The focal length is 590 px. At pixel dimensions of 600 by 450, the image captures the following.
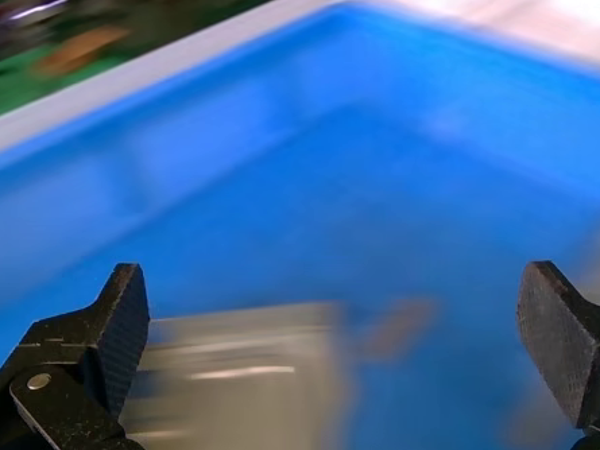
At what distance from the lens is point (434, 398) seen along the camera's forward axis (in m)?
0.272

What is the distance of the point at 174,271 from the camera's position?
0.364 metres

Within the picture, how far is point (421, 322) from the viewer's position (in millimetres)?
307

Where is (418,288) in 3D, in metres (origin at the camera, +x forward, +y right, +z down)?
(0.325, 0.066, 0.036)

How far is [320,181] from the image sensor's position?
0.413 m

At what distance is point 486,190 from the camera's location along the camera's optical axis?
1.245ft

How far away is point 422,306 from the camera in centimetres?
31.6

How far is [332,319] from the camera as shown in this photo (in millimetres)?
317

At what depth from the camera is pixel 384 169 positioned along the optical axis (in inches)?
16.26

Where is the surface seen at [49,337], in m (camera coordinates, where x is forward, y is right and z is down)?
(0.121, -0.052, 0.024)

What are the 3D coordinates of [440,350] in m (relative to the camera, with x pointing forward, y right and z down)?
(0.292, 0.070, 0.063)

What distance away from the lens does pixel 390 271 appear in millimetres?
339
